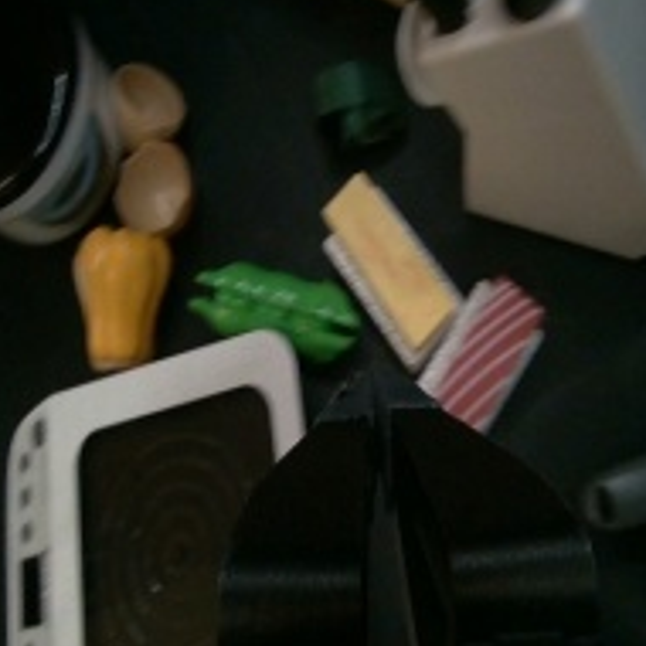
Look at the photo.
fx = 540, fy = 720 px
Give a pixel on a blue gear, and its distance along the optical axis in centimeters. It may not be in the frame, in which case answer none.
none
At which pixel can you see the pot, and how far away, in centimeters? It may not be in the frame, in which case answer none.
(1, 103), 28.6 cm
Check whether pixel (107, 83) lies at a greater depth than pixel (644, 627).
Yes.
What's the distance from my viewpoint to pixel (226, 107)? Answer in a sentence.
Its depth is about 33.5 cm.
